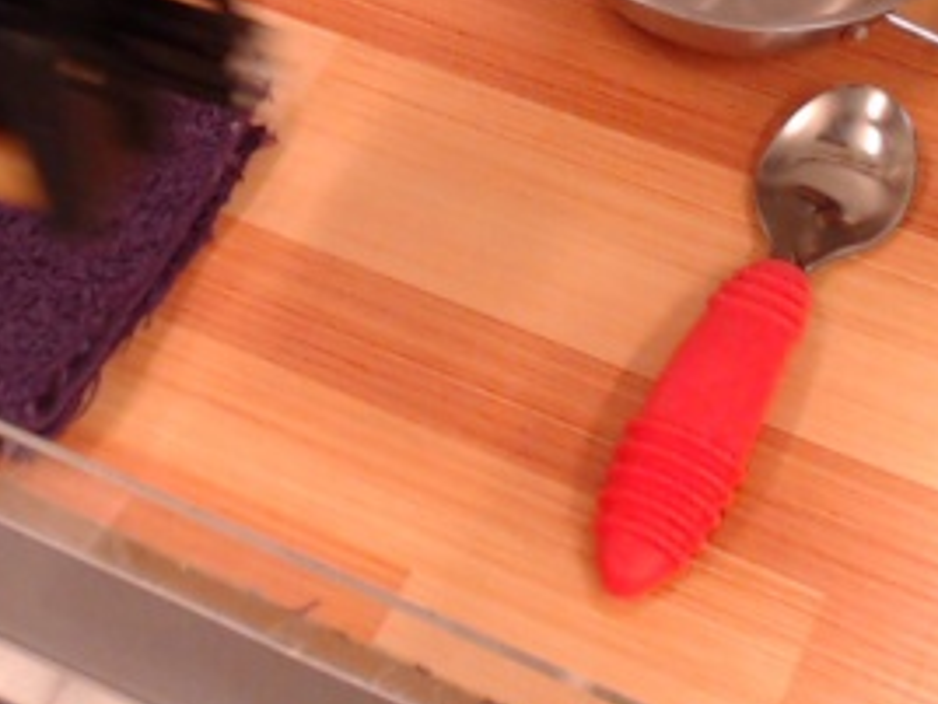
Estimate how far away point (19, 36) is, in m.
0.32
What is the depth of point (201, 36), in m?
0.32
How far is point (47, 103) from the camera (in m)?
0.33
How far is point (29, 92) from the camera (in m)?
0.33
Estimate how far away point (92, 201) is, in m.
0.34
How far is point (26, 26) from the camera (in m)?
0.32
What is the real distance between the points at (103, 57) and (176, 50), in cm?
1.3
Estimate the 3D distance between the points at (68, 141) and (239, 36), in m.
0.04
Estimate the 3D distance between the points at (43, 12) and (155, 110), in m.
0.04
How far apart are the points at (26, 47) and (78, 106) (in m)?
0.01
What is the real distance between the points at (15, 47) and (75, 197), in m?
0.04
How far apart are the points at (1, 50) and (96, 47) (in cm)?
1.4
